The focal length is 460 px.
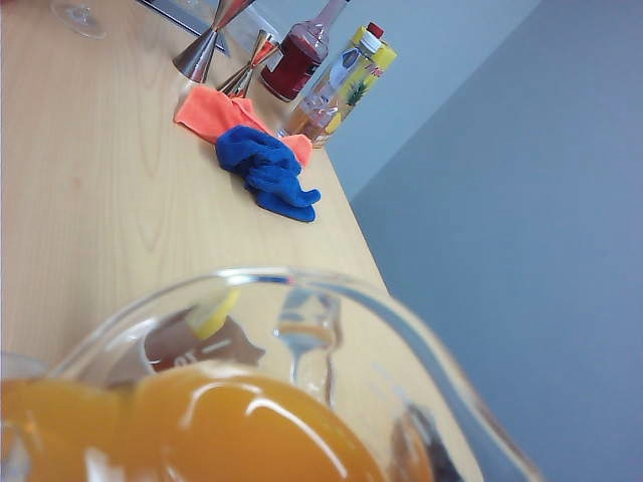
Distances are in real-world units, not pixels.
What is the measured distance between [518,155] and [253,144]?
1.532 meters

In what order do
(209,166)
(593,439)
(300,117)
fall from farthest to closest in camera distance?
(593,439), (300,117), (209,166)

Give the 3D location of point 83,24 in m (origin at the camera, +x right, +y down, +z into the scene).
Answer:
(-0.341, -0.301, 0.641)

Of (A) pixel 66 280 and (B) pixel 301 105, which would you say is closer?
(A) pixel 66 280

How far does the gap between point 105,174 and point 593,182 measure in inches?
63.04

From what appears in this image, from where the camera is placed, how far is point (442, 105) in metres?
2.299

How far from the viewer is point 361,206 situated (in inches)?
100.57

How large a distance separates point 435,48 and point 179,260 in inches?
75.74

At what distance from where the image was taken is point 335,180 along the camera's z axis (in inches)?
34.49

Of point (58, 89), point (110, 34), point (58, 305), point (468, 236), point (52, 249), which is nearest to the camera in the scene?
point (58, 305)

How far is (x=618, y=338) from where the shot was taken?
1368 millimetres

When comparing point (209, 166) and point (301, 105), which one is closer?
point (209, 166)

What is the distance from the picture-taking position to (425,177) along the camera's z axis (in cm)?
222.9

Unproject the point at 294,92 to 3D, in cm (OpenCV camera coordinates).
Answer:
(-6.9, -31.1, 97.0)

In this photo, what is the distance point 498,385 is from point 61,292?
156.7 cm

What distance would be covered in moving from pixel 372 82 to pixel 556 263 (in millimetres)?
1109

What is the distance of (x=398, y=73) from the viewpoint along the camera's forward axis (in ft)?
6.858

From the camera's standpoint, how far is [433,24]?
196.6 cm

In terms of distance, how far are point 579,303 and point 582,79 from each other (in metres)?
0.865

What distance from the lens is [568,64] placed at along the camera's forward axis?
1813mm

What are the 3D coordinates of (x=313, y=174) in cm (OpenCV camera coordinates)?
(-2.4, -11.9, 82.8)

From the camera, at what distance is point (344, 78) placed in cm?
80.7

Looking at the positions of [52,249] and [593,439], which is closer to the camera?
[52,249]
